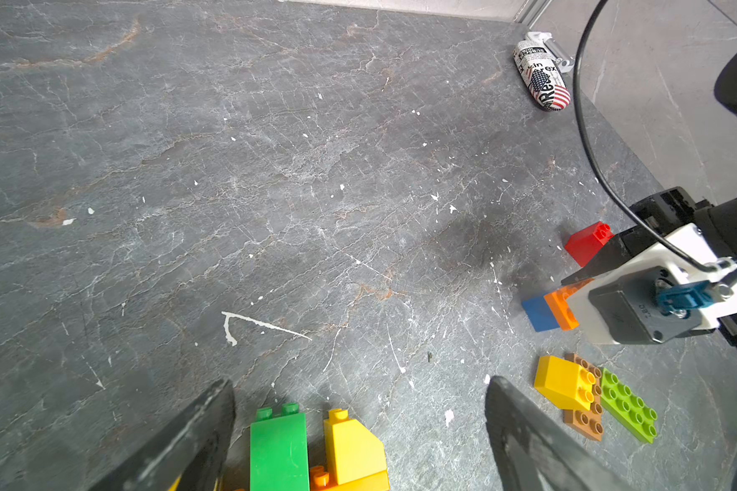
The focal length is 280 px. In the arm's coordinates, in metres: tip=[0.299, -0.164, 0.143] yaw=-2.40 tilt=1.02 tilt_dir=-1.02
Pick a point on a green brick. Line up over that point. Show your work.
Green brick: at (278, 435)
Going straight down, the gripper lands at: (306, 404)
Error right in the picture ≈ -0.018 m
Error up in the picture ≈ -0.016 m
Picture right, in the arm's axes = (cos(yaw), sin(yaw)) = (cos(-2.40), sin(-2.40)) = (-0.737, -0.675)
Picture up, in the arm's axes = (-sin(yaw), cos(yaw)) = (0.675, -0.737)
Move = error right × picture right + error up × picture up = -0.018 × (-0.737, -0.675) + (-0.016) × (0.675, -0.737) = (0.002, 0.024) m
Target = tip + move = (0.299, -0.164) + (0.002, 0.024) = (0.301, -0.140) m
Distance to move = √(0.002² + 0.024²) = 0.024 m
Lined up already (within 0.02 m)? 0.024 ≥ 0.02, so no
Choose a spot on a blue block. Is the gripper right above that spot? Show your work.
Blue block: at (540, 315)
Going straight down, the gripper lands at: (306, 404)
Error right in the picture ≈ 0.223 m
Error up in the picture ≈ 0.073 m
Picture right, in the arm's axes = (cos(yaw), sin(yaw)) = (cos(-2.40), sin(-2.40)) = (-0.737, -0.675)
Picture up, in the arm's axes = (-sin(yaw), cos(yaw)) = (0.675, -0.737)
Move = error right × picture right + error up × picture up = 0.223 × (-0.737, -0.675) + 0.073 × (0.675, -0.737) = (-0.115, -0.204) m
Target = tip + move = (0.299, -0.164) + (-0.115, -0.204) = (0.184, -0.368) m
Distance to move = √((-0.115)² + (-0.204)²) = 0.234 m
Lined up (within 0.02 m)? 0.234 ≥ 0.02, so no
